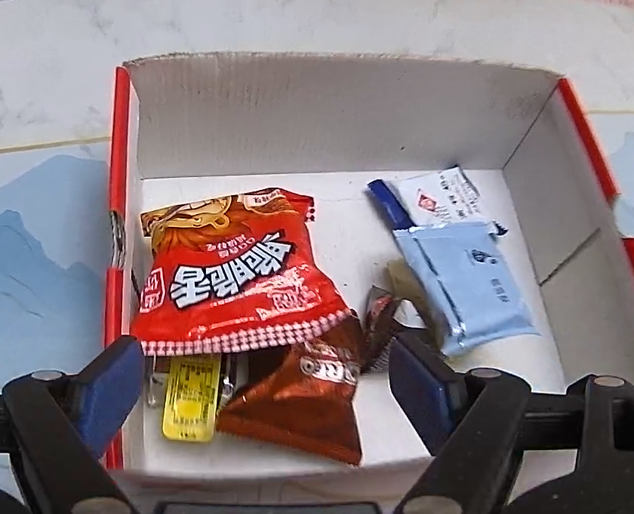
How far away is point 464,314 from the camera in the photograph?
285 mm

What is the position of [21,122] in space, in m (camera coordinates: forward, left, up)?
(0.373, 0.220, 0.099)

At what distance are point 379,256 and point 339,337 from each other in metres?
0.098

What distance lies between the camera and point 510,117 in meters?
0.366

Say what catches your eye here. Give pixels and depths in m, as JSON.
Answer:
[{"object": "red-and-white cardboard box", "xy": [348, 99], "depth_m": 0.333}, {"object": "red snack bag", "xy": [232, 273], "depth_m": 0.267}, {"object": "brown packet", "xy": [303, 393], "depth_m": 0.268}, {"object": "yellow packet", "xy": [191, 397], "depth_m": 0.274}, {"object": "white-and-blue packet", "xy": [441, 196], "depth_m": 0.379}, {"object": "light blue pouch", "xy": [469, 280], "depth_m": 0.301}]

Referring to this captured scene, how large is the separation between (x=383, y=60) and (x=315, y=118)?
0.190 feet

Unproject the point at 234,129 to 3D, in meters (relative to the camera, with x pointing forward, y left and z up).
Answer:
(0.339, 0.050, 0.079)

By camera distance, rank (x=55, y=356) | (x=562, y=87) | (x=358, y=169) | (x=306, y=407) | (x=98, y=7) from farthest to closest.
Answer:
1. (x=98, y=7)
2. (x=358, y=169)
3. (x=562, y=87)
4. (x=55, y=356)
5. (x=306, y=407)

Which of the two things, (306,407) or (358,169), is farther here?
(358,169)

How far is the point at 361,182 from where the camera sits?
39.7 centimetres

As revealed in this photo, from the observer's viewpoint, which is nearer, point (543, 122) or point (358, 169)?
point (543, 122)

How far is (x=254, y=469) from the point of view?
0.296 m

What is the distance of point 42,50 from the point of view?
1.337 ft

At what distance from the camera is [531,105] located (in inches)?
14.04

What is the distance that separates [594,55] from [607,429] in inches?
22.51

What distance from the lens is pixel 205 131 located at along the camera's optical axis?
1.102ft

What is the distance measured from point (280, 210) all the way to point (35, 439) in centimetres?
23.0

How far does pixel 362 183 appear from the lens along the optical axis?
1.298 ft
